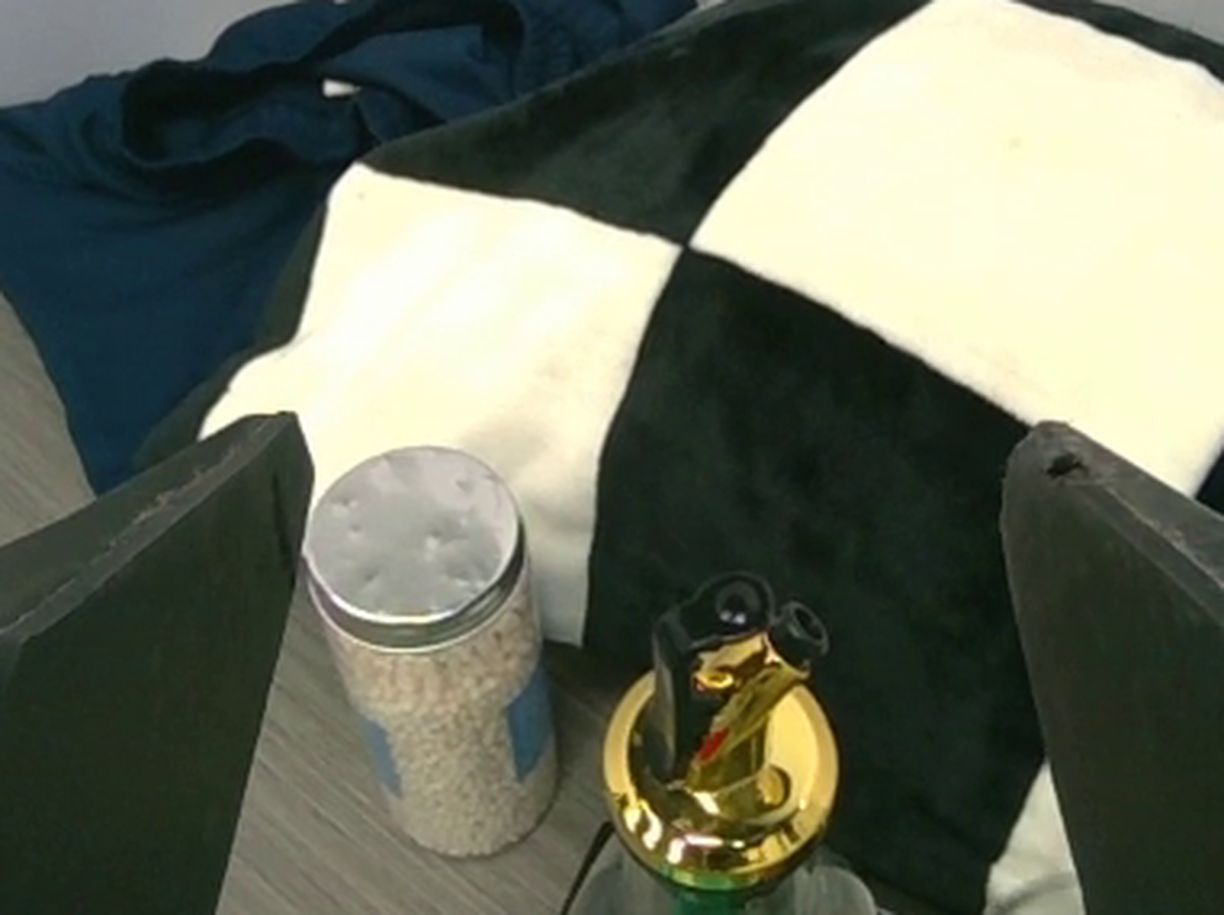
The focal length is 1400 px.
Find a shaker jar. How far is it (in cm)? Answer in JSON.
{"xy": [419, 534], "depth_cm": 36.8}
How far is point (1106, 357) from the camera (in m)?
0.345
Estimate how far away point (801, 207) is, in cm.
39.0
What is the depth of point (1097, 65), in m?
0.421
